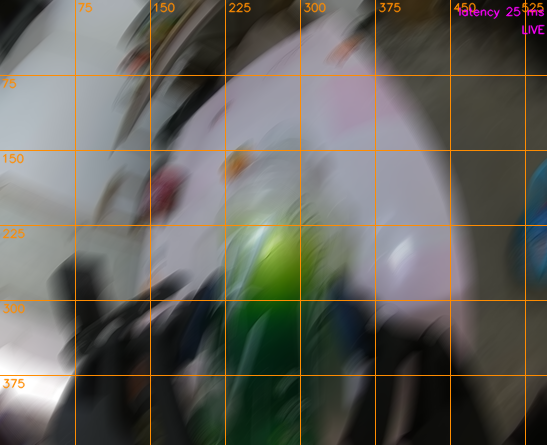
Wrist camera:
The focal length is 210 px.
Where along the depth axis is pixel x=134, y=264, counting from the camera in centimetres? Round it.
Roughly 150 centimeters from the viewpoint.

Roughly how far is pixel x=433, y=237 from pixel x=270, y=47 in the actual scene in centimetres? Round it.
Straight line: 128 centimeters.

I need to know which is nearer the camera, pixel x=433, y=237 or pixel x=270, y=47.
Should be pixel x=433, y=237.

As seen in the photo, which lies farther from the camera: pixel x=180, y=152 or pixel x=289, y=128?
It's pixel x=180, y=152.

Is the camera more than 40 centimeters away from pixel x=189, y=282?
no

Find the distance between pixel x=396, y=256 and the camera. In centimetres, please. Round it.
About 11 centimeters.

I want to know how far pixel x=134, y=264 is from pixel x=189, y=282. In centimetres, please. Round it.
That's roughly 164 centimeters.

